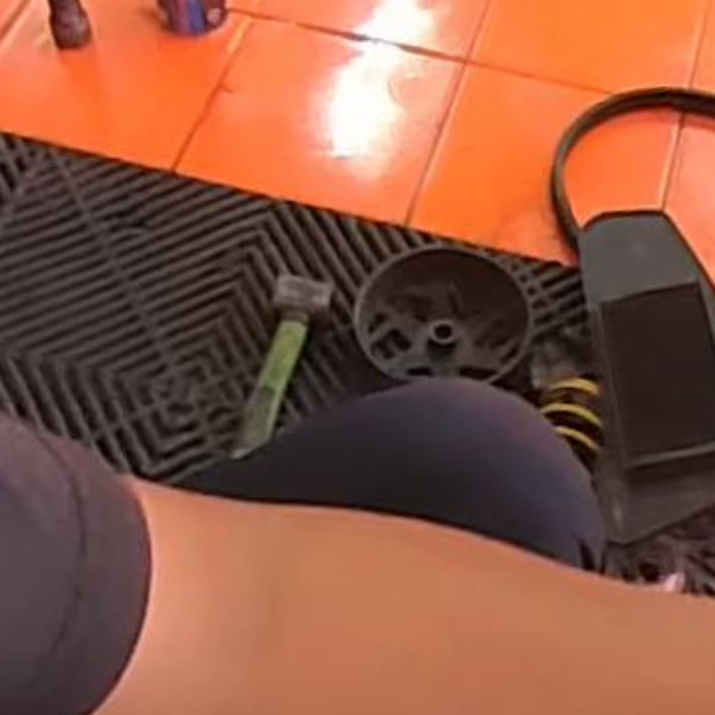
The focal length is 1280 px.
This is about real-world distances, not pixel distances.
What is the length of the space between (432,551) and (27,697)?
0.125 meters

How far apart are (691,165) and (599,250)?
0.183m

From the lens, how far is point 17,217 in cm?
108.6

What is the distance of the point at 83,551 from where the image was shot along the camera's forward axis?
12.24 inches

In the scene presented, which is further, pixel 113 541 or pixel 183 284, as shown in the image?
pixel 183 284

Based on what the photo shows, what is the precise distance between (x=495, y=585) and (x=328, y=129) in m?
0.826

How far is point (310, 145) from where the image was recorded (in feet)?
3.814

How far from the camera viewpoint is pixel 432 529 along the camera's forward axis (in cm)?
38.8

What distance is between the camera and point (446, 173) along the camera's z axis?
109.9 centimetres

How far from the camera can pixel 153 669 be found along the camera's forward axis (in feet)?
1.067

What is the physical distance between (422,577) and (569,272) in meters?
0.666

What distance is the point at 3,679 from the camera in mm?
301

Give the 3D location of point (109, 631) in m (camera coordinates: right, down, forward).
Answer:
(-0.058, 0.065, 0.312)

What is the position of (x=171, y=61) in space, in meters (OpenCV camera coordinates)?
(-0.168, -0.272, 1.197)

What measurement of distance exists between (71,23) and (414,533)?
0.899m

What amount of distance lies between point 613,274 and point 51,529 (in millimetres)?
688

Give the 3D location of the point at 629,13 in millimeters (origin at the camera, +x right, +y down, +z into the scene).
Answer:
(262, -332, 1211)

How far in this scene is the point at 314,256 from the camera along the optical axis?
102.2 centimetres

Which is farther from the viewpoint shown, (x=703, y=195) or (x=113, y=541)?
(x=703, y=195)

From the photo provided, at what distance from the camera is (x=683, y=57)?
1.183 meters
